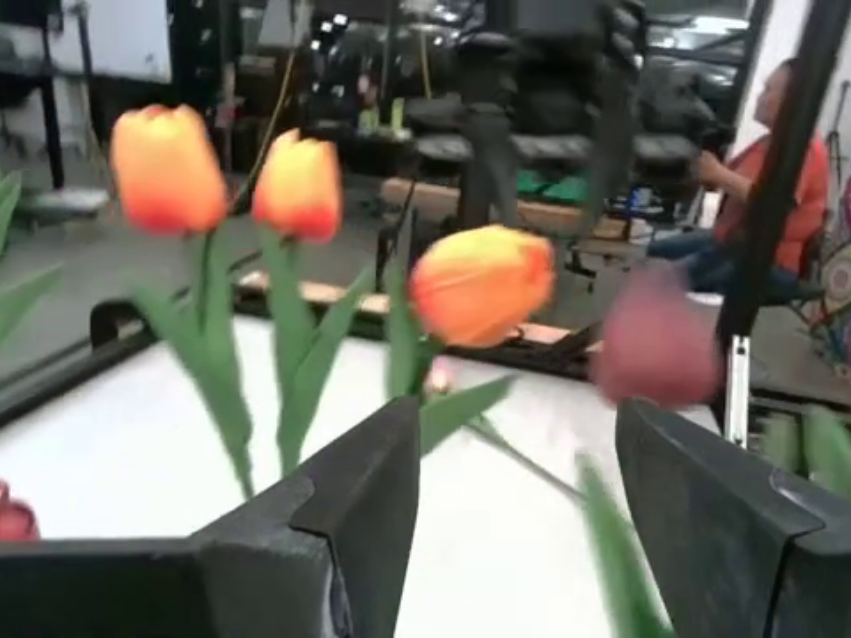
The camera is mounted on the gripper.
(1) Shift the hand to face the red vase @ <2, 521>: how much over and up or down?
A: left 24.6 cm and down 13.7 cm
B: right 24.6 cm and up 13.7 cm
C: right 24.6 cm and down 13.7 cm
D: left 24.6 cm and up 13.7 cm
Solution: A
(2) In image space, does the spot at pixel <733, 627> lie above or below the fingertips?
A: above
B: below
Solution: B
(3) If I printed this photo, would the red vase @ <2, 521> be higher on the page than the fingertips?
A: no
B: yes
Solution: A
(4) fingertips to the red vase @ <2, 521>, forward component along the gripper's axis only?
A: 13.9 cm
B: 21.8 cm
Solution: A
